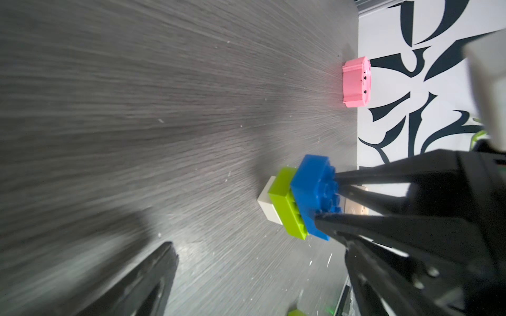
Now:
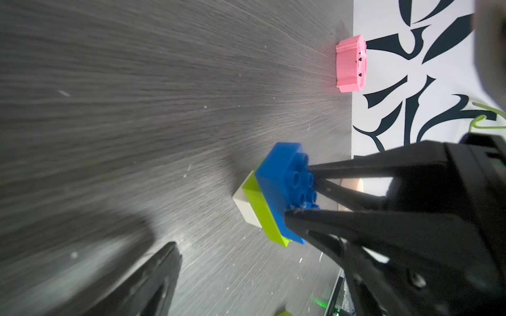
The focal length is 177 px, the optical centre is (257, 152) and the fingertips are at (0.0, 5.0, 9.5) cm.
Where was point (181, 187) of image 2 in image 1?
[223, 189]
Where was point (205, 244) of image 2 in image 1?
[237, 238]
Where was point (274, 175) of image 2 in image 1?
[308, 184]
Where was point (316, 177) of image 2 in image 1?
[340, 183]
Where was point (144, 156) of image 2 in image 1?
[201, 164]
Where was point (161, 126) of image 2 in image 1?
[213, 141]
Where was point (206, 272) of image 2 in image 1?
[237, 261]
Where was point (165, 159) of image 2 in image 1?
[214, 167]
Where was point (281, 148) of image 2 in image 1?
[312, 160]
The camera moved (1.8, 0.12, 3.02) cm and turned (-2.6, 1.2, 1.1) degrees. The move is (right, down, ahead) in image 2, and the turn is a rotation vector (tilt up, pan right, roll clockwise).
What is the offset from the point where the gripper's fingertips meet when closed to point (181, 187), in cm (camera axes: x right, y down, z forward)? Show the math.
In image 1: (223, 189)
Lens distortion: small
Without the rotation = (223, 189) rotated by (2.6, -1.2, -1.1) degrees = (220, 182)
Parallax in x = 220 − 181 = 39 px
Pixels from centre = 220 − 257 = -37 px
Depth = (focal length × move right − pixels from centre × move ahead) ÷ parallax = (177 × 1.8 − (-37) × 3.02) ÷ 39 = (318.6 − (-111.74)) ÷ 39 = 430.34 ÷ 39 = 11.0 cm
Right of the camera = (x − centre x) × depth ÷ focal length = (181 − 257) × 11.0 ÷ 177 = -4.7 cm
Down from the camera = (y − centre y) × depth ÷ focal length = (187 − 152) × 11.0 ÷ 177 = 2.2 cm
From the fingertips = (right, down, depth) − fingertips = (-4.7, 2.2, 11.0) − (0.0, 5.0, 9.5) = (-4.7, -2.8, 1.5) cm
Would the fingertips close on that exact spot? no
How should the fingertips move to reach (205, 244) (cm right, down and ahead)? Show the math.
In image 1: (237, 238)
Lens distortion: small
Without the rotation = (237, 238) rotated by (2.6, -1.2, -1.1) degrees = (235, 229)
Parallax in x = 235 − 205 = 30 px
Pixels from centre = 235 − 257 = -22 px
Depth = (focal length × move right − pixels from centre × move ahead) ÷ parallax = (177 × 1.8 − (-22) × 3.02) ÷ 30 = (318.6 − (-66.44)) ÷ 30 = 385.04 ÷ 30 = 12.8 cm
Right of the camera ≈ -3.8 cm
Down from the camera ≈ 6.3 cm
From the fingertips = (right, down, depth) − fingertips = (-3.8, 6.3, 12.8) − (0.0, 5.0, 9.5) = (-3.8, 1.3, 3.3) cm
Would the fingertips close on that exact spot? no
